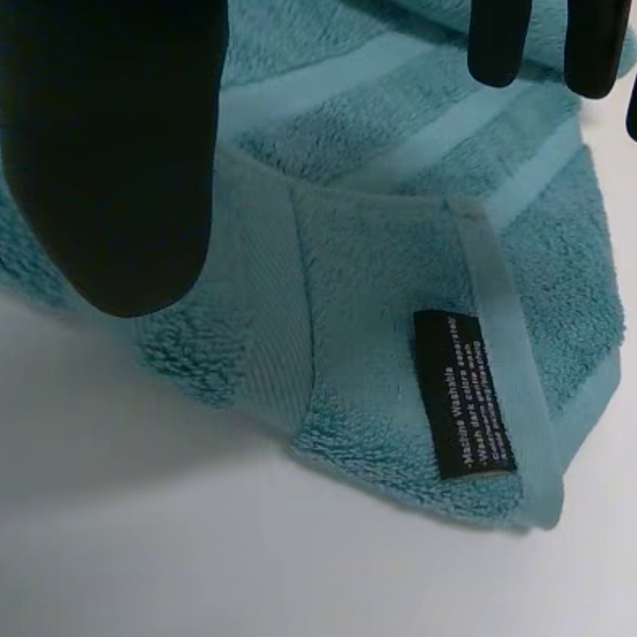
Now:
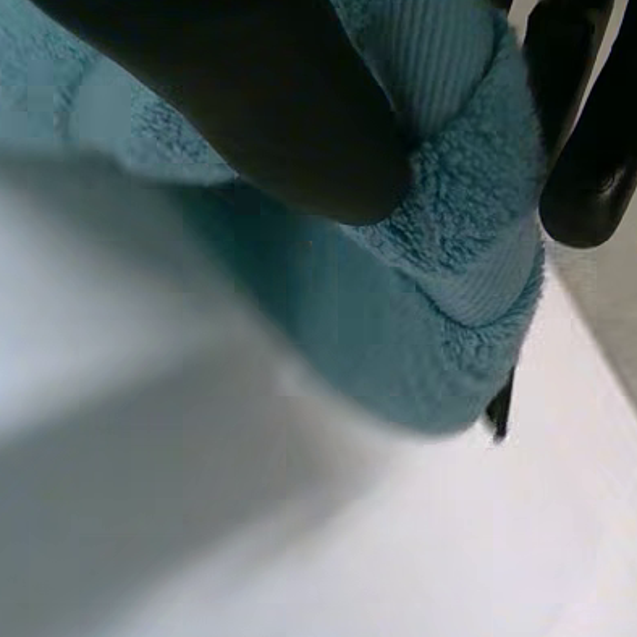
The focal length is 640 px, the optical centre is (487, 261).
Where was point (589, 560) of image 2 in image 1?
out of view
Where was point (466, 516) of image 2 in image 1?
out of view
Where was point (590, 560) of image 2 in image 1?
out of view
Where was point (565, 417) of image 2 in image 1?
out of view
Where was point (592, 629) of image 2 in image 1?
out of view
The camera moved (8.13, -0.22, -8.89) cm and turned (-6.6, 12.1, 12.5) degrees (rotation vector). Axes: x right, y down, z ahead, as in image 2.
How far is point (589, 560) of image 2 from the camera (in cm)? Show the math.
In image 1: out of view, so can't triangulate
Depth by eye ~ 46.2 cm
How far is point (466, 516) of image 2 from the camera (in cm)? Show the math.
In image 1: out of view, so can't triangulate
Depth by eye ~ 37.9 cm
